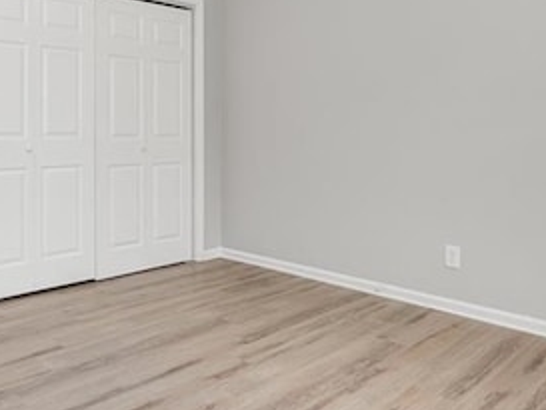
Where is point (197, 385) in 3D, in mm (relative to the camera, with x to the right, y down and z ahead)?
(-344, 746, 2316)

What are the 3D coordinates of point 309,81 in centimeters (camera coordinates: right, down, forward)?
(24, -93, 391)

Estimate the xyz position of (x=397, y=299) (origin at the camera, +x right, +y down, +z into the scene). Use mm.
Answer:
(738, 568, 3654)

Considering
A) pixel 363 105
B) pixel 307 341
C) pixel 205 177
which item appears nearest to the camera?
pixel 307 341

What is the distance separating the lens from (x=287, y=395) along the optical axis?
2.30 metres

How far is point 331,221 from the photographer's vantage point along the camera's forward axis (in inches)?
155

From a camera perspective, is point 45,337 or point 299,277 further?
point 299,277

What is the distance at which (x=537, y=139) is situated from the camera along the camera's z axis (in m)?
3.07

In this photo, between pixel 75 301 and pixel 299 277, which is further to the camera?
pixel 299 277

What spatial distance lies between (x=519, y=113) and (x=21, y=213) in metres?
2.99

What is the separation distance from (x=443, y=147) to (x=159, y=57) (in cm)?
213

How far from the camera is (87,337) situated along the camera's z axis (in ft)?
9.01

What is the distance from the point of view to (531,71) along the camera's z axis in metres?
3.05

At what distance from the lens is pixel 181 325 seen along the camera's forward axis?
9.81 ft

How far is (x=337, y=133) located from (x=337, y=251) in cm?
83

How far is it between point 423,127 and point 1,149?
2627mm

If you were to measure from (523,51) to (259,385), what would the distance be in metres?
2.23

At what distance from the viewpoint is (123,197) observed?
3.85m

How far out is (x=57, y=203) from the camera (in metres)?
3.42

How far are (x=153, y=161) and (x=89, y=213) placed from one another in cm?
68

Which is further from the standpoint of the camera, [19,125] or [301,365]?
[19,125]

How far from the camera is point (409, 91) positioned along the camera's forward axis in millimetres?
3467

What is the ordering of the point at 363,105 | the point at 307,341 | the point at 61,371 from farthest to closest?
the point at 363,105 > the point at 307,341 > the point at 61,371
